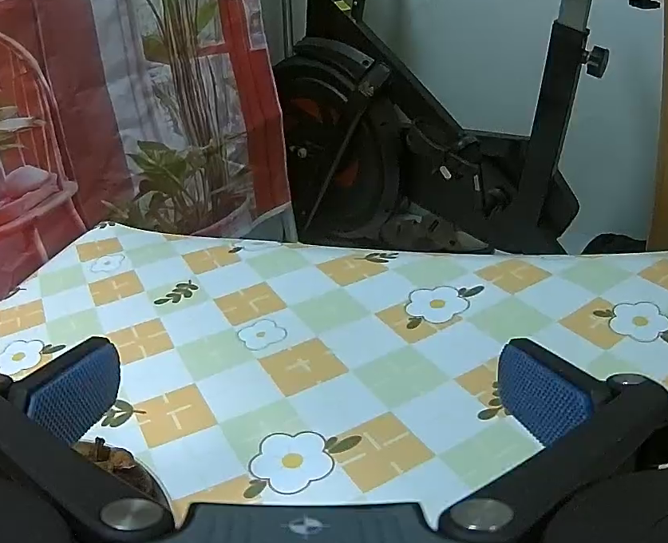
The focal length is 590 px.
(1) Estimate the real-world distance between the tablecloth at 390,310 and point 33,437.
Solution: About 0.448 m
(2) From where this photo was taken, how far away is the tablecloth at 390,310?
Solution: About 0.507 m
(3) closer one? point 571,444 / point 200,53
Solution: Point 571,444
